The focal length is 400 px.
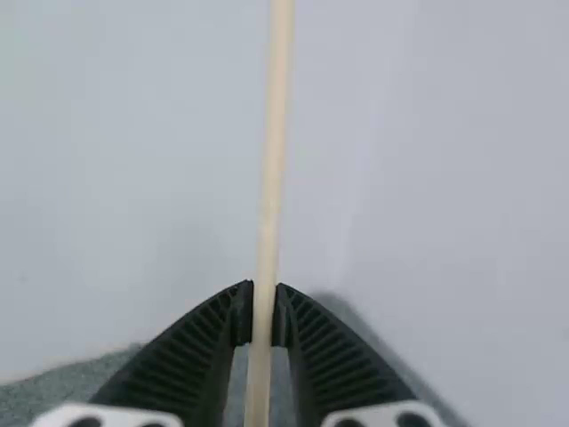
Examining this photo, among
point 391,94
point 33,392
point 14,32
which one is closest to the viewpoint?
point 14,32

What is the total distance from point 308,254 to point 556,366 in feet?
1.138

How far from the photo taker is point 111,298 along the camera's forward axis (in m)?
0.500

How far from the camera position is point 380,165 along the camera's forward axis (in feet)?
1.868

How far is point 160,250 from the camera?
0.501 m

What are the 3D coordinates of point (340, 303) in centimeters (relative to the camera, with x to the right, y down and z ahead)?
(7.5, 14.0, 62.6)

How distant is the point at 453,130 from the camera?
46.6 cm

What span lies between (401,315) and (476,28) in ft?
1.258

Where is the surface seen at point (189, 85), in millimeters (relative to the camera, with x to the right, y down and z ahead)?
(-107, -132, 416)

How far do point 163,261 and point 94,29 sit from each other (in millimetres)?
272

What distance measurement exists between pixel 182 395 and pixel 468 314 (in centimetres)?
48.3

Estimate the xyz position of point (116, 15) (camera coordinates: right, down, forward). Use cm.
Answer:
(-16.0, -17.9, 36.3)

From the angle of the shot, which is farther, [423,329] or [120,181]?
[423,329]

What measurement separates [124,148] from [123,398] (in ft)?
1.256

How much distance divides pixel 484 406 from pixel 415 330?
121 millimetres

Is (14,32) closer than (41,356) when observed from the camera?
Yes

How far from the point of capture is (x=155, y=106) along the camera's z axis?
16.16 inches

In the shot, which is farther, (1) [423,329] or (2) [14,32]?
(1) [423,329]

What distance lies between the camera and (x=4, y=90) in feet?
1.150

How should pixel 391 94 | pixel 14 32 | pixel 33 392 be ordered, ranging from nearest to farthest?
pixel 14 32
pixel 33 392
pixel 391 94

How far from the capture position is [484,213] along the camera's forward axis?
1.483 feet

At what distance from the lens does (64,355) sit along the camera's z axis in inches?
18.34

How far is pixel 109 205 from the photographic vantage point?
44.2cm
